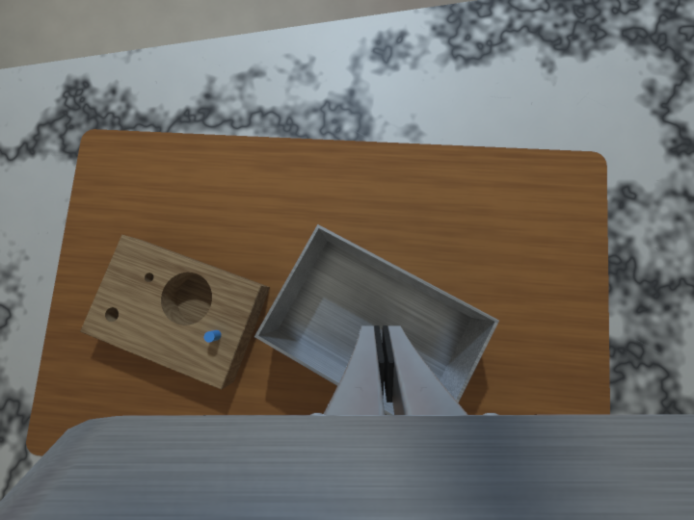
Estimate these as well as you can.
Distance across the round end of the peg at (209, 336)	6mm
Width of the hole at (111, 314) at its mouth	9mm
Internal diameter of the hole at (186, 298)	32mm
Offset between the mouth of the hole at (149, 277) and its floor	6mm
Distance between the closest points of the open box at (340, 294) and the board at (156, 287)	13mm
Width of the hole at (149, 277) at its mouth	6mm
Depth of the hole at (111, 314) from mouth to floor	8mm
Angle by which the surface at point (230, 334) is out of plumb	90 deg
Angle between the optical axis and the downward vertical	8 deg
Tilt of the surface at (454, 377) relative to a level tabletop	90 deg
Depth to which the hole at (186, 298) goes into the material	17mm
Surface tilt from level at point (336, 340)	0 deg
